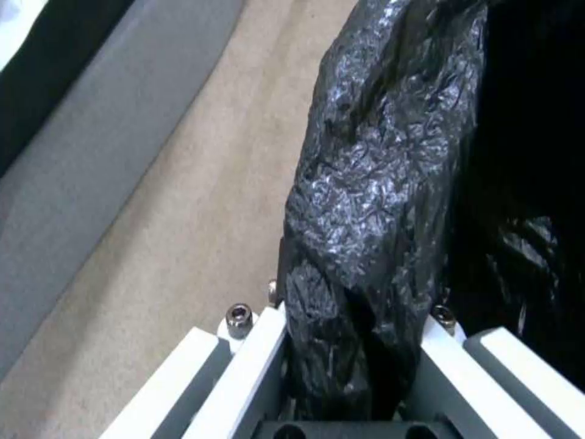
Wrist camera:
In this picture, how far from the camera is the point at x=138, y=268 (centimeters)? 51.7
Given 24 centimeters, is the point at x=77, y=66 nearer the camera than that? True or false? False
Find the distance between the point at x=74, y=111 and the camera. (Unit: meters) 0.442
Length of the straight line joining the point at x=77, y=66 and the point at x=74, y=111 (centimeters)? 5.0
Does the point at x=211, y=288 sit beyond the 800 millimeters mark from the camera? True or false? False
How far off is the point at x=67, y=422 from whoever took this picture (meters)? 0.433
